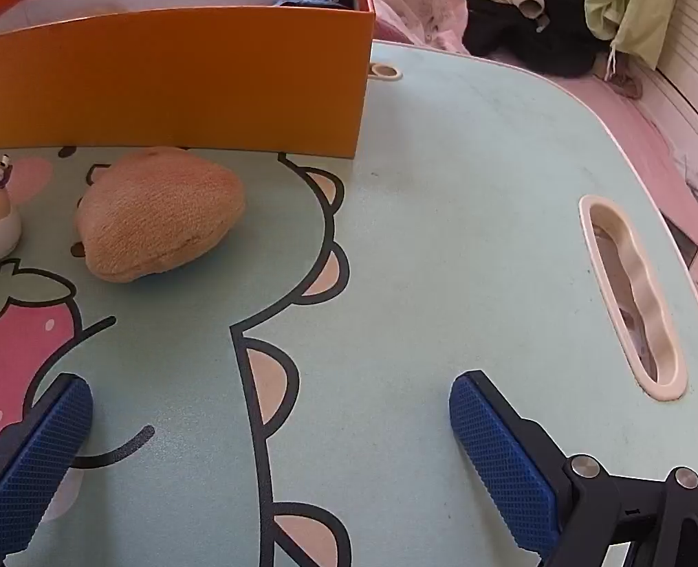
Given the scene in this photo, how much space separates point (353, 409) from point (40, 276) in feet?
0.39

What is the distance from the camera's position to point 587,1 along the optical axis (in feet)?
2.36

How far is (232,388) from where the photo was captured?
0.12 metres

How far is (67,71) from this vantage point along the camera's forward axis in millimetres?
128

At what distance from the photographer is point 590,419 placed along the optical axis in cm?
12.7

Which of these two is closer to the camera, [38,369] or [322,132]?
[38,369]

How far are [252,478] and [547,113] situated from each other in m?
0.26

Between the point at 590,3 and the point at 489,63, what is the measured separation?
81.5 centimetres

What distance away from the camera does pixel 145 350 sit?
0.12 m

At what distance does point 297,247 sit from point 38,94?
0.14 m

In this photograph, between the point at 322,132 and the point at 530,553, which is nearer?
the point at 530,553

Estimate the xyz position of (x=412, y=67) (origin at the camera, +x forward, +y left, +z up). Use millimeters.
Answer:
(250, -47, 140)

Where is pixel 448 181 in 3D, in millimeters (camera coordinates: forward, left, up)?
(184, -46, 45)

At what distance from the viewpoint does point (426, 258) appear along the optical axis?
0.16 m

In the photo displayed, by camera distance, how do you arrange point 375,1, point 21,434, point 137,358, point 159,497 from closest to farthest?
point 21,434 < point 159,497 < point 137,358 < point 375,1

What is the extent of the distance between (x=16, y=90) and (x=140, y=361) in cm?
14.0

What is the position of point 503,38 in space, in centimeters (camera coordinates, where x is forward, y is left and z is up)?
(73.6, -34.8, 49.5)

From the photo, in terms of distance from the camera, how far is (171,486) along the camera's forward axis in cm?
9.8

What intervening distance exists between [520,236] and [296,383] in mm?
113

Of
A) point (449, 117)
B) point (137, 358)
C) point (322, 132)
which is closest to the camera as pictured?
point (137, 358)

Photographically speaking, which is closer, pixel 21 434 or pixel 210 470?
pixel 21 434

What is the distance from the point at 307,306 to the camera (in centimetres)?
13.8

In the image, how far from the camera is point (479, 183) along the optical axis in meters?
0.19
